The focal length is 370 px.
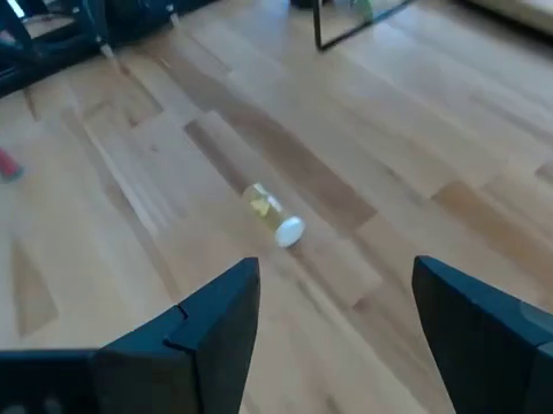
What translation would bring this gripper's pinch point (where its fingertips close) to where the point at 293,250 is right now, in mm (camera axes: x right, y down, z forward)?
(-4, 19, 216)

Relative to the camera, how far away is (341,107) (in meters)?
0.417

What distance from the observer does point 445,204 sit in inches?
12.87

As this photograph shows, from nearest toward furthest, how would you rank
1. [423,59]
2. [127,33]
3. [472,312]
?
[472,312] → [423,59] → [127,33]

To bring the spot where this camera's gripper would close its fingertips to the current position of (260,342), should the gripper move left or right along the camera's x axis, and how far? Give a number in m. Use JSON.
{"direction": "left", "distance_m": 0.031}

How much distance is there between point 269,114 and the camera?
1.402 ft

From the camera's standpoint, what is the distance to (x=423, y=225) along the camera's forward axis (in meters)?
0.317

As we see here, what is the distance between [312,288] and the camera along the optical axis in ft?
0.989

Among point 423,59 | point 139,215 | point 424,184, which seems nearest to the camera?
point 424,184

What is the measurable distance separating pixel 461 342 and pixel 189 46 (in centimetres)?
54.4

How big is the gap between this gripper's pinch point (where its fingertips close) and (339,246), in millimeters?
214

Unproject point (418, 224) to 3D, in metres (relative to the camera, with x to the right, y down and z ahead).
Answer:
(0.125, 0.016, 0.319)

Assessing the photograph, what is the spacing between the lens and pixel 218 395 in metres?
0.071

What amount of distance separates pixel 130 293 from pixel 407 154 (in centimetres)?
28.6

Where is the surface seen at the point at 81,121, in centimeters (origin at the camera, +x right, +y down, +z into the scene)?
(-23.5, -10.4, 46.9)

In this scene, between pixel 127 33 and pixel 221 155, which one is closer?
pixel 221 155

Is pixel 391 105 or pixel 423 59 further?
pixel 423 59

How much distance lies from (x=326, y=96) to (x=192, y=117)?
15.7cm

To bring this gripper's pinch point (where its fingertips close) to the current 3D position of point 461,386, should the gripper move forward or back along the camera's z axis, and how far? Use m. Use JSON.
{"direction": "back", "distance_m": 0.031}

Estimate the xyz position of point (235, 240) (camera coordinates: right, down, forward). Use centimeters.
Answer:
(-3.6, 3.0, 33.7)

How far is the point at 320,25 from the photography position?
51.6 cm

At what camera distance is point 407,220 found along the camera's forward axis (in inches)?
12.73

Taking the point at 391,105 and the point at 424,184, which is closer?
the point at 424,184

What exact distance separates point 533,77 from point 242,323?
1.548 ft

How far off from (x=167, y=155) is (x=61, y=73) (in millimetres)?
253

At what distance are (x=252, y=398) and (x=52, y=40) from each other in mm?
560

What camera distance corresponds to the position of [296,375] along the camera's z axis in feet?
0.871
